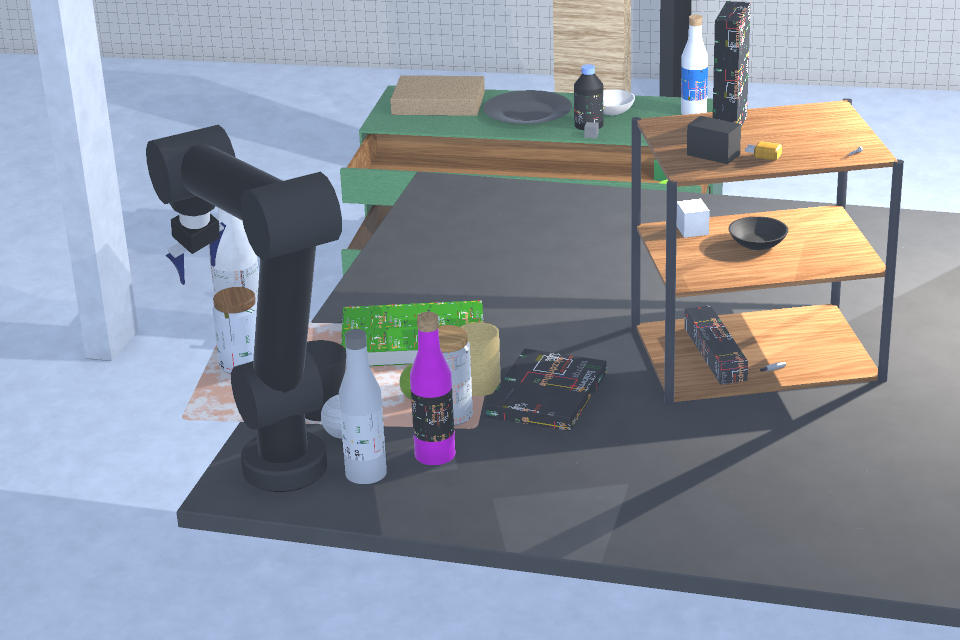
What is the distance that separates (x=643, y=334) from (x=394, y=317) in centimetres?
40.9

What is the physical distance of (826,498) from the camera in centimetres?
267.4

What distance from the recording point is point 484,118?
4.406 metres

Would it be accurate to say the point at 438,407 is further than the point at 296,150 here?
No

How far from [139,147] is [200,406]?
2678mm

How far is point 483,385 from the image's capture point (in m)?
2.946

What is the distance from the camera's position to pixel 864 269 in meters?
2.872

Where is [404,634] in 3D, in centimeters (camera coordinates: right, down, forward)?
(-13.7, 57.3, 346.8)

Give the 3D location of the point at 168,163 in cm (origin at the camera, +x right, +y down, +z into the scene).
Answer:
(-43.7, -22.0, 267.4)

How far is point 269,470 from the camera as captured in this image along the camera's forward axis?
8.941 feet

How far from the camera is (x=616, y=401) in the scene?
2.925 m

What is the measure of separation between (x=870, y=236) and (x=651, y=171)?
999 mm

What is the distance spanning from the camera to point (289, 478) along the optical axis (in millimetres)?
2725

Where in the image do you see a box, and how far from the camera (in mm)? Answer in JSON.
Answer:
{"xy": [716, 345], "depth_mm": 2977}

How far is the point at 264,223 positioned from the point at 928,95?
3.617 metres

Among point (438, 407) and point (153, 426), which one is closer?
point (438, 407)

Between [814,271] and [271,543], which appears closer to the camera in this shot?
[814,271]

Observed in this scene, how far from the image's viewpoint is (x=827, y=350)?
302.3 centimetres
